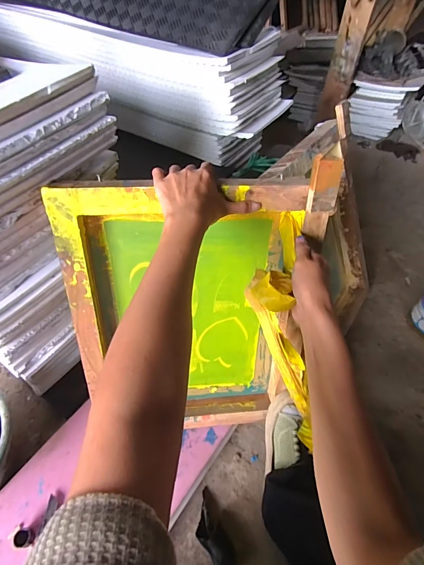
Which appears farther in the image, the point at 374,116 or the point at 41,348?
the point at 374,116

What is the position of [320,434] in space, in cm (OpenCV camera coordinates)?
(10.5, 14.8, 32.5)

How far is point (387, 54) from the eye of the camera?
120.7 cm

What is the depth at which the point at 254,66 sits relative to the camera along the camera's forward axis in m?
0.655

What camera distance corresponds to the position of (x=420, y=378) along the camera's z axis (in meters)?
0.769

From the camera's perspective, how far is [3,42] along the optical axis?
954 mm

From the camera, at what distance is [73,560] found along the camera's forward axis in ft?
0.459

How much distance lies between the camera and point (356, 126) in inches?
57.39

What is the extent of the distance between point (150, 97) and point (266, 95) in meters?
0.281

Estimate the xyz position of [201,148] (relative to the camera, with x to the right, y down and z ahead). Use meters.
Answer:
(-0.026, -0.327, 0.767)

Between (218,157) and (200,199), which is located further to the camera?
(218,157)

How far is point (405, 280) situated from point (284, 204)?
0.707 m

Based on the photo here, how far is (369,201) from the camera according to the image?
1117 millimetres

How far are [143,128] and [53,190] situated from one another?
559 millimetres

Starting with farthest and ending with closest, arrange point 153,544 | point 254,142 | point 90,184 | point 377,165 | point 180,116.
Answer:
point 377,165 > point 254,142 > point 180,116 > point 90,184 > point 153,544

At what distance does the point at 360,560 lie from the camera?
27.4 centimetres

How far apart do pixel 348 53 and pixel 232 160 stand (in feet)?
2.681

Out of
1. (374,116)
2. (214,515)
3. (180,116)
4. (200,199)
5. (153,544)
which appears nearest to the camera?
(153,544)

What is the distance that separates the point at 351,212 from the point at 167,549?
0.752 m

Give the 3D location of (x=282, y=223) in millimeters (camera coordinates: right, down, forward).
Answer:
(97, -83, 448)

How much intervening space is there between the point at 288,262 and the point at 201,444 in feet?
1.361

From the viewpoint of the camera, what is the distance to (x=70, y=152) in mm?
402

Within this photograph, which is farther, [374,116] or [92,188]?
[374,116]
